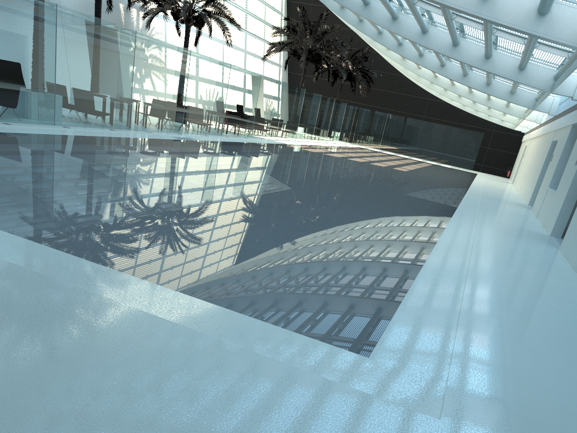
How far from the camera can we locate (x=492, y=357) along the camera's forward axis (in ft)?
12.5

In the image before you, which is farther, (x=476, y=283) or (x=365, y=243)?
(x=365, y=243)

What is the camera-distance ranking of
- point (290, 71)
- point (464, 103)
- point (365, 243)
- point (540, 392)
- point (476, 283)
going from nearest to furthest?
point (540, 392), point (476, 283), point (365, 243), point (464, 103), point (290, 71)

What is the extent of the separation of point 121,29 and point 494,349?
1354 cm

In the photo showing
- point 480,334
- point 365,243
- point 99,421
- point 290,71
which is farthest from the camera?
point 290,71

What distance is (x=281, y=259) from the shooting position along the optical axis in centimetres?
547

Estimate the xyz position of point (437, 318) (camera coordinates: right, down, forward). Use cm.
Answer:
(138, 94, 452)

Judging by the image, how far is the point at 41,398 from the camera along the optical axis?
7.36 ft

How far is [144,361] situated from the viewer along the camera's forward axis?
2748 mm

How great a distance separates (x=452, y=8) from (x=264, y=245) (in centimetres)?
611

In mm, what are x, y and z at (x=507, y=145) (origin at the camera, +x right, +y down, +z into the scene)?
(15869, -4999, 37439)

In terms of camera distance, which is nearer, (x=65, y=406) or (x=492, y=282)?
(x=65, y=406)

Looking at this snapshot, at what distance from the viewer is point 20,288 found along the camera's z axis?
338 cm

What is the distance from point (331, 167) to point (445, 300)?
494 inches

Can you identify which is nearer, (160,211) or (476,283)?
(476,283)

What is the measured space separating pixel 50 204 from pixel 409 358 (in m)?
4.45

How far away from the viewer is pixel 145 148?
40.8 ft

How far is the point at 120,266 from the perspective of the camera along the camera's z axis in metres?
4.30

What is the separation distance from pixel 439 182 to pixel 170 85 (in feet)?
36.8

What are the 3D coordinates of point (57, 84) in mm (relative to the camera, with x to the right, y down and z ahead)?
(-5571, -3111, 12724)

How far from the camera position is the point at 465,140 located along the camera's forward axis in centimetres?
3720

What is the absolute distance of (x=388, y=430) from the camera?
252 centimetres

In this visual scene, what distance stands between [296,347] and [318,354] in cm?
17
